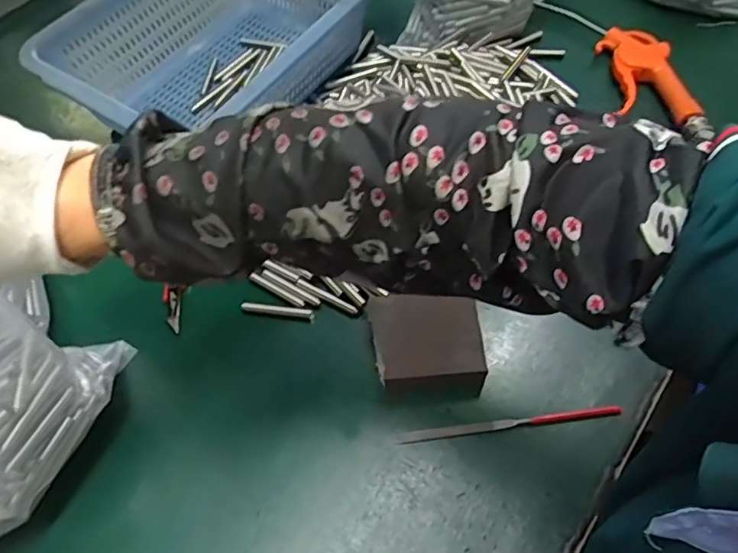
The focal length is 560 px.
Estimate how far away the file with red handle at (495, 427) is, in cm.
39.7
